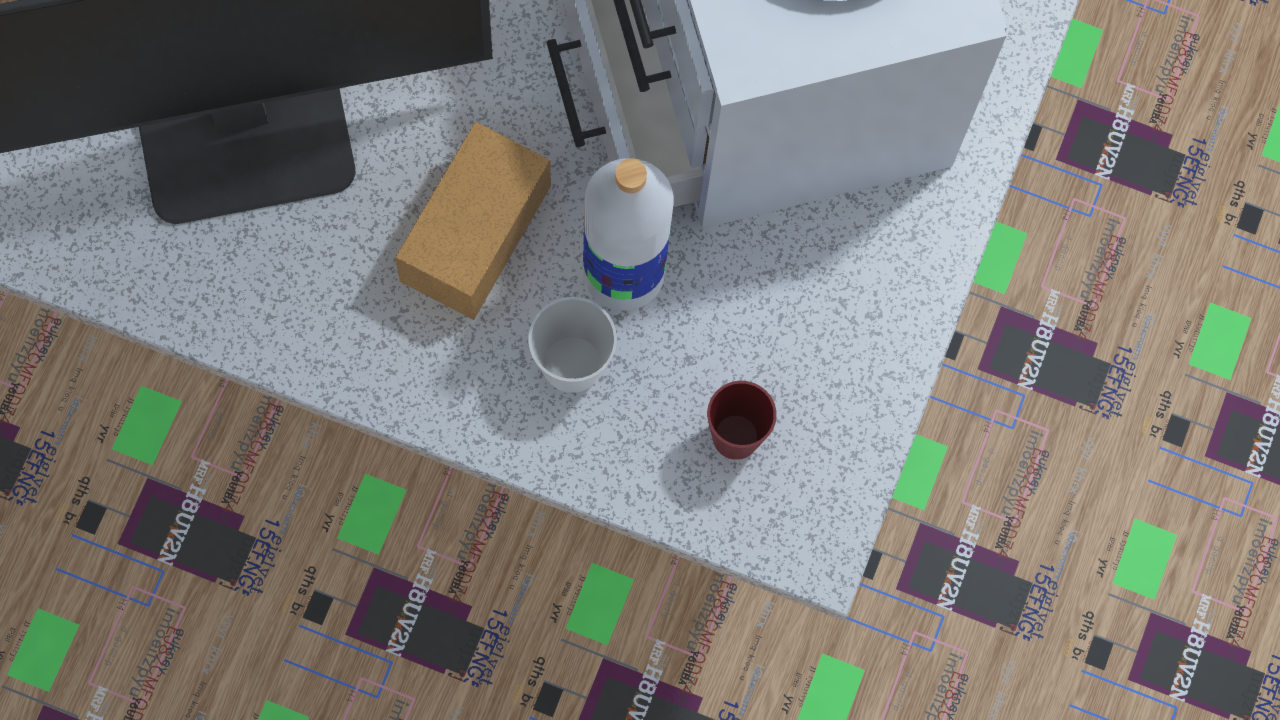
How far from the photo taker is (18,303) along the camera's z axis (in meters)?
3.709

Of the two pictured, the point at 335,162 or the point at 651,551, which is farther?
the point at 651,551

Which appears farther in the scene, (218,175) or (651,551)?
(651,551)

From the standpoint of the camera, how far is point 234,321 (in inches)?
111.24

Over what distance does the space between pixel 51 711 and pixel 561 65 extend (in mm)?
1274

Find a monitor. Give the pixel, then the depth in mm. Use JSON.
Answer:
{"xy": [220, 85], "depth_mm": 2723}

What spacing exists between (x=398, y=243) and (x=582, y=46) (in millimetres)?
289

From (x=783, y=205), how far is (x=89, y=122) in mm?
737

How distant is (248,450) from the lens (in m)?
3.661

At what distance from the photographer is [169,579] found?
11.841ft

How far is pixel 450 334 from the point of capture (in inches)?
111.36

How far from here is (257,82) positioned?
2737mm

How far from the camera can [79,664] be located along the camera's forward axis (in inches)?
140.72

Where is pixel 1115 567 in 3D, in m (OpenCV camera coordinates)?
(0.653, 0.285, 3.651)

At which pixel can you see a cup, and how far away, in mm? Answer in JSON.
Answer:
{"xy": [572, 342], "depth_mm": 2826}

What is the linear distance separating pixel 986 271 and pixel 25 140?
59.70 inches

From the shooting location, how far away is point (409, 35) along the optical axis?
2706mm

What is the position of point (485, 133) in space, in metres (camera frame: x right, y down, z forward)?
(-0.163, -0.238, 2.801)
